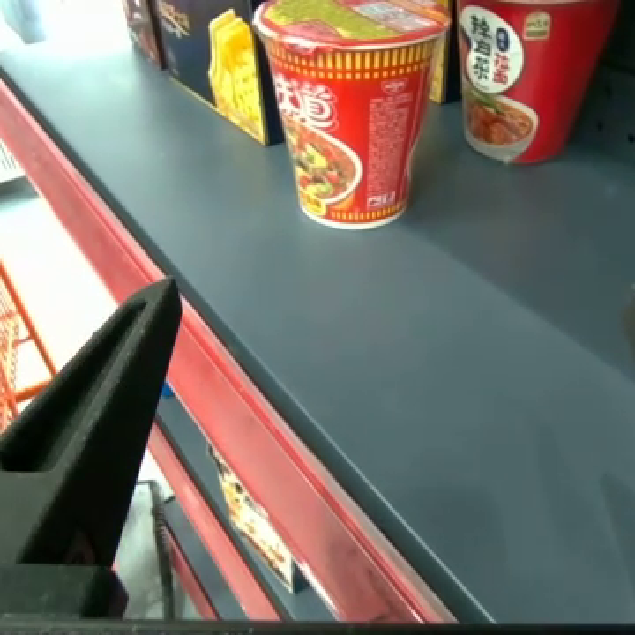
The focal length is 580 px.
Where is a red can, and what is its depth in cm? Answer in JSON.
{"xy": [533, 41], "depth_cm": 33.9}
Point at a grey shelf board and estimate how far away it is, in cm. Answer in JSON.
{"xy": [420, 334], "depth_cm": 28.3}
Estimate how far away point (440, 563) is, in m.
0.21
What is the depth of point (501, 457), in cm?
23.4
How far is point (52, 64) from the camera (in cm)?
52.6
